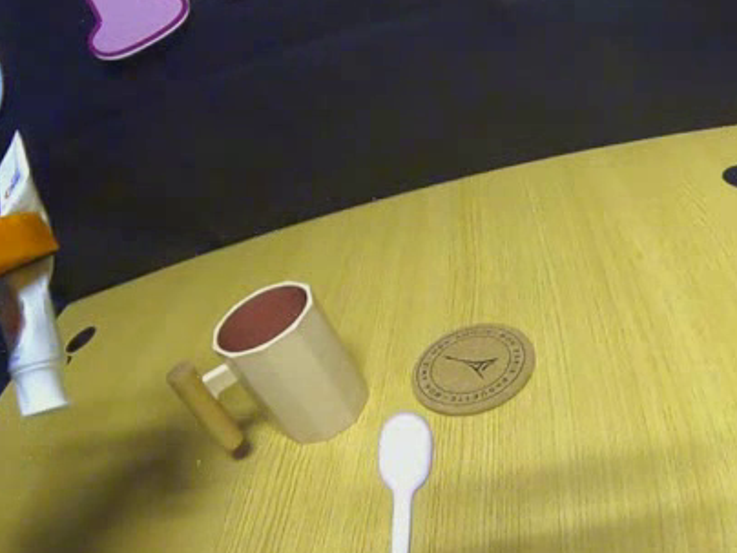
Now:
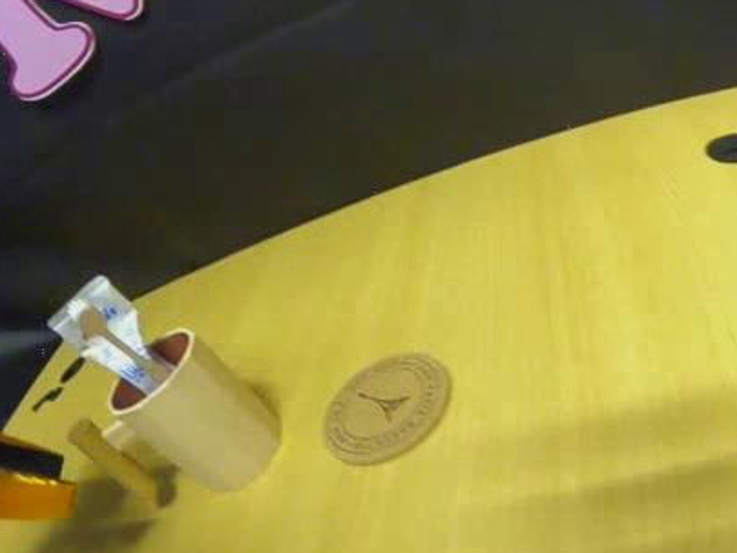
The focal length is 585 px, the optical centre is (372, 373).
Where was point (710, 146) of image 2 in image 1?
[726, 173]
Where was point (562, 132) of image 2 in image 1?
[593, 149]
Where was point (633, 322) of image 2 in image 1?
[683, 306]
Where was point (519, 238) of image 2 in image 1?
[570, 235]
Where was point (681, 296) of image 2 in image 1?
[718, 289]
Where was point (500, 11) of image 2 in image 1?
[564, 39]
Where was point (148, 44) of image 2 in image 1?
[239, 20]
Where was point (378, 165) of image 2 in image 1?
[426, 161]
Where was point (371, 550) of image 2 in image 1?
[489, 481]
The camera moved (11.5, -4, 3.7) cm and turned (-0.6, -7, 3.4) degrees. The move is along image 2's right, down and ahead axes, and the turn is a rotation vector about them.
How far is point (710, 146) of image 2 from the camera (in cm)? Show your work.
Match in image 1: (726, 173)
Lens distortion: too large to triangulate
Estimated depth ≈ 39.0 cm
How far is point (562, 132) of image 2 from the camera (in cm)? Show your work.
Match in image 1: (593, 149)
Lens distortion: too large to triangulate
Estimated depth ≈ 52.5 cm
